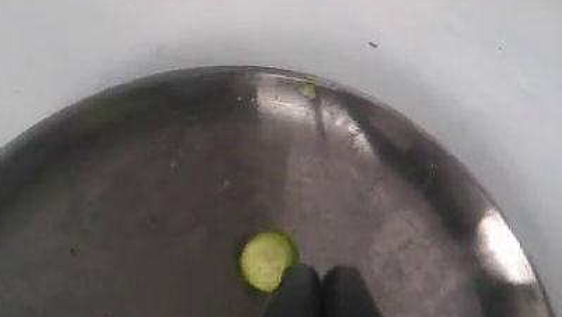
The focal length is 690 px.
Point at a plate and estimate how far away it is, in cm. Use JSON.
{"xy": [147, 164], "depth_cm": 26.2}
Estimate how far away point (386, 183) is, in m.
0.30
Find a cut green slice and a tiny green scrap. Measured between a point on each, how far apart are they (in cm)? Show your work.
Cut green slice: at (268, 260), depth: about 26.0 cm
Tiny green scrap: at (307, 87), depth: about 29.5 cm
Offset in the image plane: about 6.9 cm
Depth offset = 29.5 - 26.0 = 3.5 cm
Total distance = sqrt(offset in the image plane^2 + depth offset^2) = sqrt(6.9^2 + 3.5^2) = 7.7 cm
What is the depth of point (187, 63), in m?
0.28
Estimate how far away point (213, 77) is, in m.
0.28
